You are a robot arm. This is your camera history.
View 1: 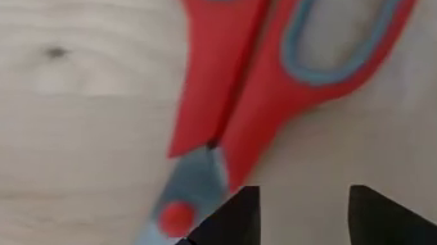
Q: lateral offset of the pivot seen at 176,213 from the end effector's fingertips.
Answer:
3.6cm left
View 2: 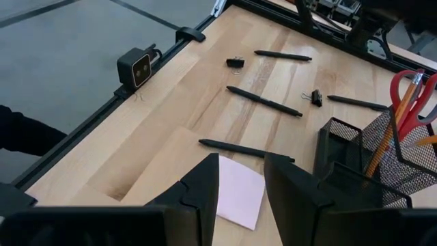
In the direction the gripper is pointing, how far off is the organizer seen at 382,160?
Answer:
~16.5cm
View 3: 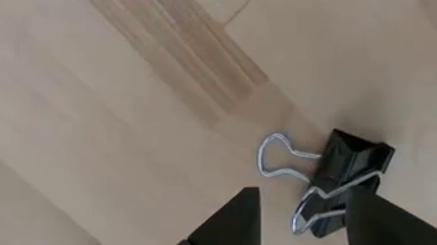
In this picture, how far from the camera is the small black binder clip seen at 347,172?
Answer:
~13.2cm
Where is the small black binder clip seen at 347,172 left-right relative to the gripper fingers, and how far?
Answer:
1.7cm right
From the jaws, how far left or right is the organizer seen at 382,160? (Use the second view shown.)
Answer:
21.1cm right
